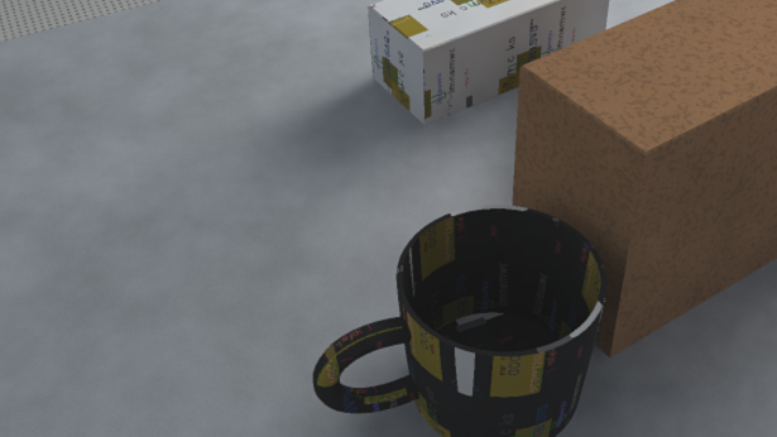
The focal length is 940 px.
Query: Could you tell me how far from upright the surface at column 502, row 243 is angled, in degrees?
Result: 3
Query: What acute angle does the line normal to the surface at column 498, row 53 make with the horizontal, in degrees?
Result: 0
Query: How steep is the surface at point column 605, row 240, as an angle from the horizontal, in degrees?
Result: 90
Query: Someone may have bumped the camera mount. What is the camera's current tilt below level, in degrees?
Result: 43
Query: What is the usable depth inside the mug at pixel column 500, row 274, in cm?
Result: 5.8
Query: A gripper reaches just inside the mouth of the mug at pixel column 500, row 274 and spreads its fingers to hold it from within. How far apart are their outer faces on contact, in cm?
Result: 7.2
